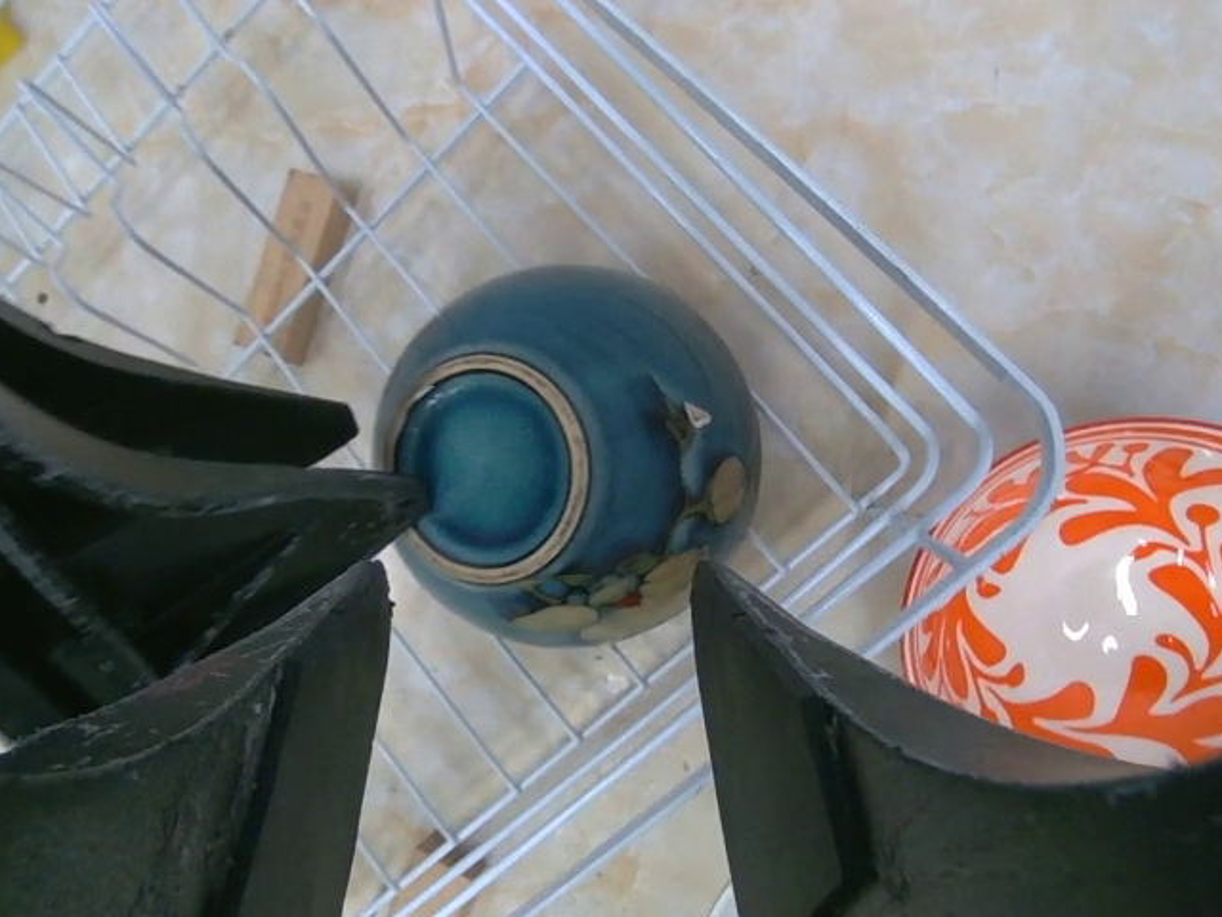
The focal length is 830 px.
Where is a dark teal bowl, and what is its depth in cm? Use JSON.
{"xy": [621, 411], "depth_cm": 21.0}
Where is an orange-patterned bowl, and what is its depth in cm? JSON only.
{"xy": [1175, 593], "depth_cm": 23.7}
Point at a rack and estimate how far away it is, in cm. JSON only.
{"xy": [350, 228], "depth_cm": 33.8}
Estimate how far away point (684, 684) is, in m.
0.293
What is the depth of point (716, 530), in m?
0.231
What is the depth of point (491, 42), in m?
0.324
